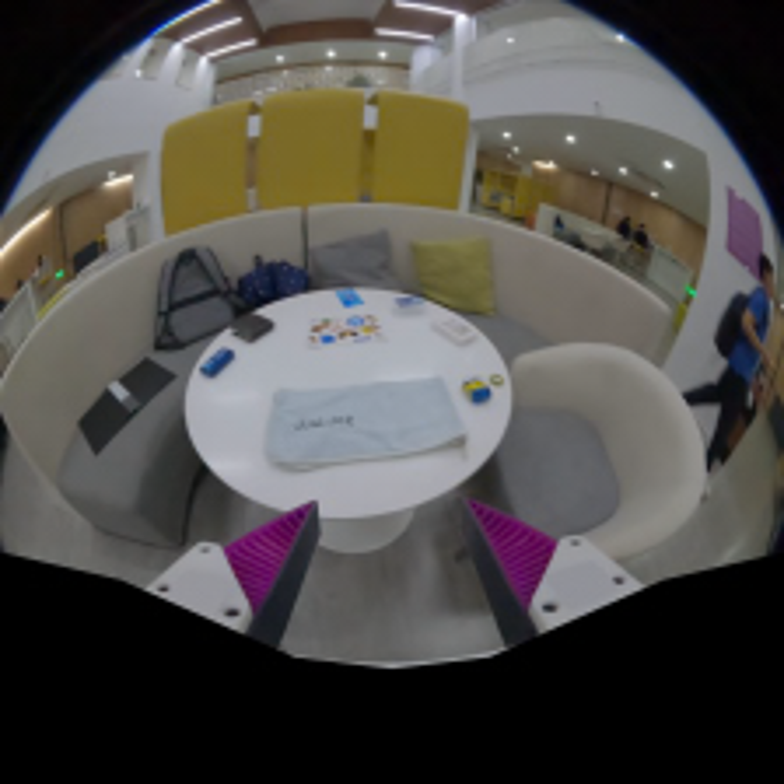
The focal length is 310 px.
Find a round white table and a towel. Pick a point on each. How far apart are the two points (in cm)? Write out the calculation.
Round white table: at (246, 439), depth ≈ 54.5 cm
Towel: at (365, 421), depth ≈ 58.8 cm
Offset in the image plane ≈ 23.5 cm
Depth offset = 58.8 − 54.5 = 4.3 cm
Total distance = √(offset in the image plane² + depth offset²) = √(23.5² + 4.3²) = 23.9 cm
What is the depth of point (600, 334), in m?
1.146
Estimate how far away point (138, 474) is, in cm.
67.5
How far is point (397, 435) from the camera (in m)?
0.567
